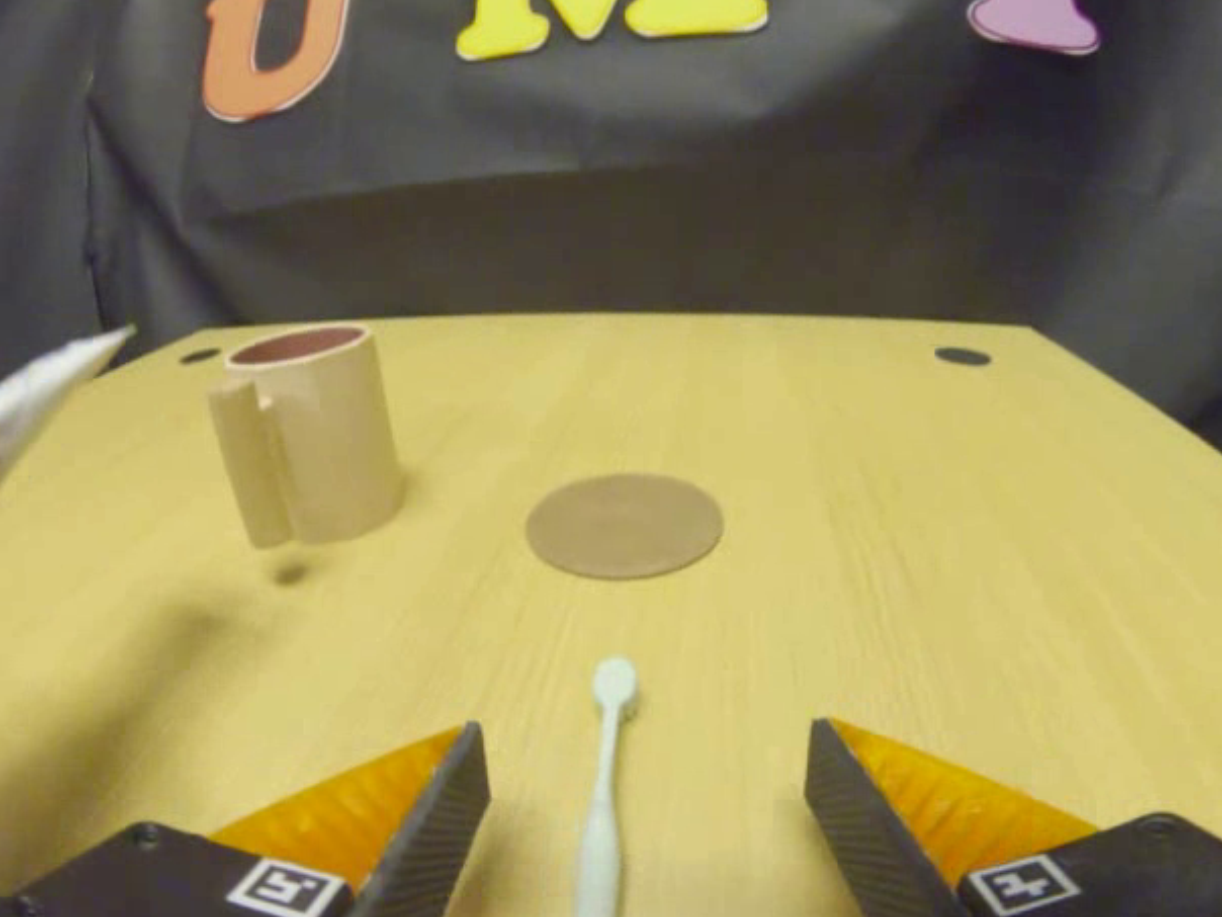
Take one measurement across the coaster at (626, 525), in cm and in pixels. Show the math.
Real size ≈ 8.9 cm
Edges: (527, 526), (723, 526)
Size in the image = 723 − 527 = 196 px
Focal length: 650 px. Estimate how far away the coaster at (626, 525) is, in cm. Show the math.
Depth = focal length × real size / size in the image = 650 × 8.9 / 196 = 29.5 cm
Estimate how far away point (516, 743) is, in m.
0.17
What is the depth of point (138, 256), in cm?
77.2
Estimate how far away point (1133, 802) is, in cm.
12.1
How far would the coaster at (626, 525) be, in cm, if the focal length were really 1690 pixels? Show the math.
Depth = focal length × real size / size in the image = 1690 × 8.9 / 196 = 76.7 cm
